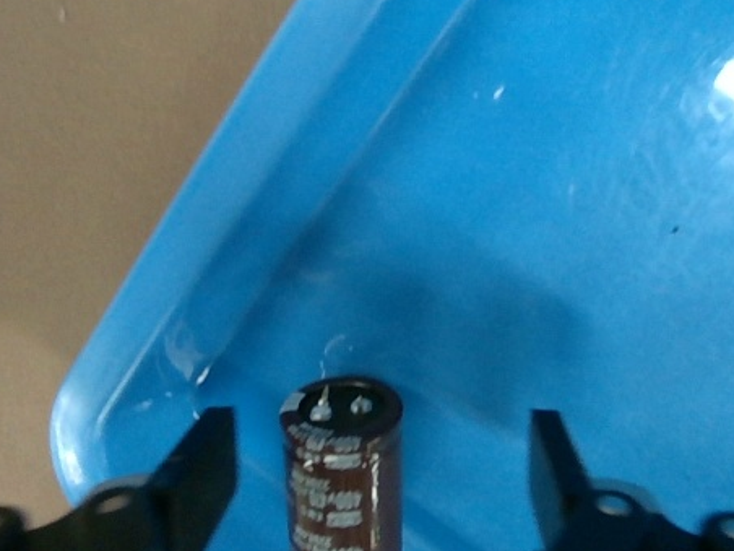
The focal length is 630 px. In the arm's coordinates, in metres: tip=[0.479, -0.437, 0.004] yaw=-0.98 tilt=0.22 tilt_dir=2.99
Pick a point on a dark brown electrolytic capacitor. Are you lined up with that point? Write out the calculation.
Dark brown electrolytic capacitor: at (340, 483)
Where the gripper would land: (381, 454)
Gap right in the image ≈ -0.002 m
Gap up in the image ≈ 0.013 m, after correcting for the viewing angle (in raw pixels, the point is below the landing spot)
Image right, in the arm's axes = (cos(yaw), sin(yaw)) = (cos(-0.98), sin(-0.98)) = (0.557, -0.830)
Image up, in the arm's axes = (-sin(yaw), cos(yaw)) = (0.830, 0.557)
Move = gap right × image right + gap up × image up = -0.002 × (0.557, -0.830) + 0.013 × (0.830, 0.557) = (0.010, 0.009) m
Goal = tip + move = (0.479, -0.437) + (0.010, 0.009) = (0.489, -0.428) m
Distance to move = √(0.010² + 0.009²) = 0.013 m
Lined up (within 0.02 m)? 0.013 < 0.02, so yes
